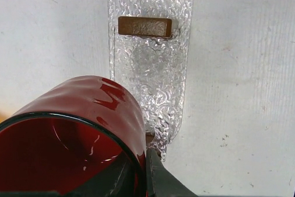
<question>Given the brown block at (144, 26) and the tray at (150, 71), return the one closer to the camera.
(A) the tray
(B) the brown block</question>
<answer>(B) the brown block</answer>
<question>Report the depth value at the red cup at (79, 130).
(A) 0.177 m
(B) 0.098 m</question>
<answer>(A) 0.177 m</answer>
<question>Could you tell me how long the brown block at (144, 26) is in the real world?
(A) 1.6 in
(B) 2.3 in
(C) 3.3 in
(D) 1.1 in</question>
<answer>(B) 2.3 in</answer>
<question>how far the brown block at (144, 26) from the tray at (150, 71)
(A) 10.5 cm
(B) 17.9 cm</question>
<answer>(A) 10.5 cm</answer>
